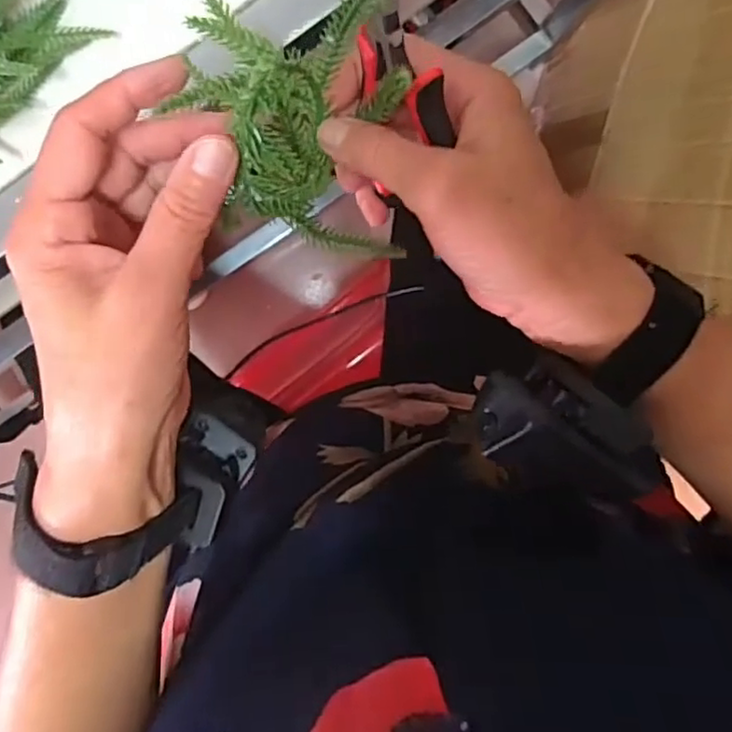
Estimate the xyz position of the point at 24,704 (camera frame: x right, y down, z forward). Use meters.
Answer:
(-0.134, 0.126, 0.264)

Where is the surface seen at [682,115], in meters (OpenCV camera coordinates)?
(0.331, -0.273, 0.682)

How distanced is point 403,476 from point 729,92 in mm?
563

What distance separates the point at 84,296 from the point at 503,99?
0.162 m

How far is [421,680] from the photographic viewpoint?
0.807ft

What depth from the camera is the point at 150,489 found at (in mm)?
240

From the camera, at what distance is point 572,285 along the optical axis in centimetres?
22.6

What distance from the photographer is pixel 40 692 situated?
0.261 meters

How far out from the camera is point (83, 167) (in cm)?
19.8

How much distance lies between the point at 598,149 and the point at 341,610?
657 millimetres

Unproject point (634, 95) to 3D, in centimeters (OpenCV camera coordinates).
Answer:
(30.4, -31.7, 72.7)

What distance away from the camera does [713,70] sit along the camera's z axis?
65.4 centimetres

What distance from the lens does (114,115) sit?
197 millimetres

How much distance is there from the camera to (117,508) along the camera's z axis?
0.734 ft

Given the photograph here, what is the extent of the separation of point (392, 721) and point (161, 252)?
168 millimetres

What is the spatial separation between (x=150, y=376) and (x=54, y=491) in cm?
5.7

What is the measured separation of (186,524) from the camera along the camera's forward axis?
27.6 cm
